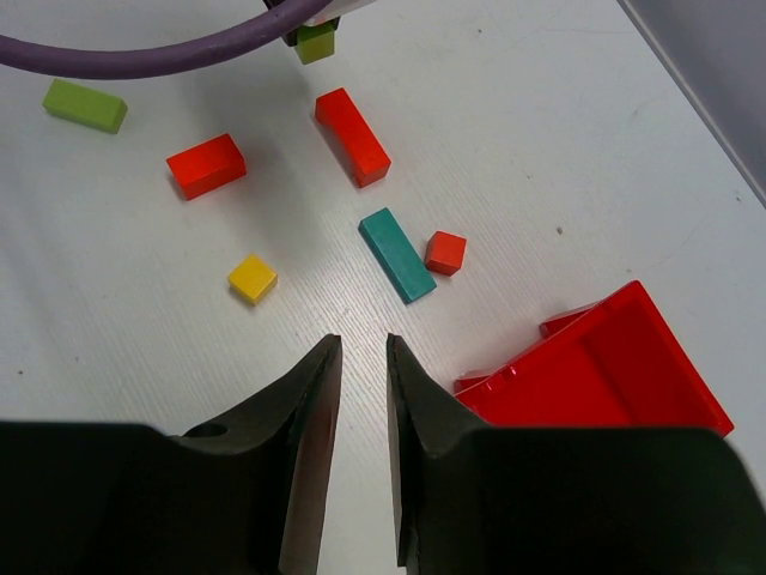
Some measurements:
> In pixel coordinates with the origin at the top-left and y increasing downward, which has the larger y value: the lime bar at [86, 107] or the teal bar at [381, 232]? Return JSON.
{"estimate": "the teal bar"}
> If pixels are streamed from the bottom row upward, does the yellow cube at [254, 278] arrive before the lime bar at [86, 107]? Return JSON.
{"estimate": "yes"}
> For the yellow cube at [254, 278] to have a smaller x coordinate than the lime bar at [86, 107], which way must the x-axis increase across the image: left or right? Return JSON.
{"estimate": "left"}
> Suppose the yellow cube at [254, 278] and the lime bar at [86, 107] swapped spots. In the image, which side of the yellow cube at [254, 278] would the lime bar at [86, 107] then be on: right or left? Return JSON.
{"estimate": "right"}
